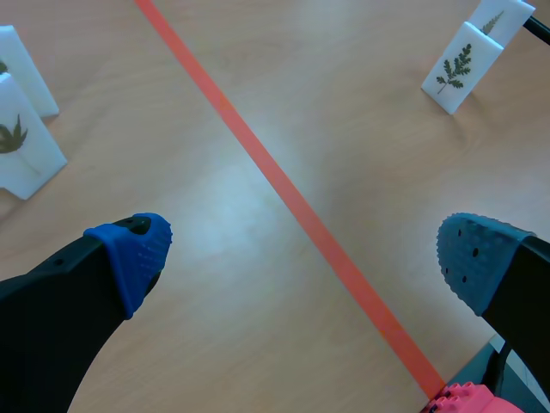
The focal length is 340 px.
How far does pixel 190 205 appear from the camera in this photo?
1.005 feet

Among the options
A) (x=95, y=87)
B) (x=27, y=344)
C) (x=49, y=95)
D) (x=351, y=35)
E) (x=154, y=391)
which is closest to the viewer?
(x=27, y=344)

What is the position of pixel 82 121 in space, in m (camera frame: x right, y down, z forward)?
(-0.194, -0.091, 0.332)

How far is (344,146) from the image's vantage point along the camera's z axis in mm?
376

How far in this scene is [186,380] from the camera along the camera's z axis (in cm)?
23.8

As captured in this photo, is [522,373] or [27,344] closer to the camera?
[27,344]

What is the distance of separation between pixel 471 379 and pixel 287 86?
0.35m

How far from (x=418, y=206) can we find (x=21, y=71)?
38.8cm

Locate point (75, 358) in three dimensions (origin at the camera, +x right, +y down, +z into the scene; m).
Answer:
(-0.045, 0.032, 0.074)

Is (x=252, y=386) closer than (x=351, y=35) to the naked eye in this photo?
Yes

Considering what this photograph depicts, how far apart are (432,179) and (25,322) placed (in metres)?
0.39

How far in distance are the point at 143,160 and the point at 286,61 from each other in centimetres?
23.0

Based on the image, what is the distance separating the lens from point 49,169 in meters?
0.29

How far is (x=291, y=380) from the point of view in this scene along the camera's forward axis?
249 millimetres

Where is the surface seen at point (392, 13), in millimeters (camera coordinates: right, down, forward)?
(185, -324, 542)

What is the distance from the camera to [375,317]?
0.28 metres

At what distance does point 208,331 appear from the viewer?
10.10 inches

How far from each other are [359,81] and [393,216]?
202mm

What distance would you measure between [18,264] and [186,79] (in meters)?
0.25

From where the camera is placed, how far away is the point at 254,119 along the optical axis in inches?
14.70

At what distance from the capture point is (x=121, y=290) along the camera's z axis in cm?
8.8

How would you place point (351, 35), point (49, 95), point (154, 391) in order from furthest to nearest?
point (351, 35) > point (49, 95) > point (154, 391)

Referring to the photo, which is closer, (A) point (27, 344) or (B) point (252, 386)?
(A) point (27, 344)
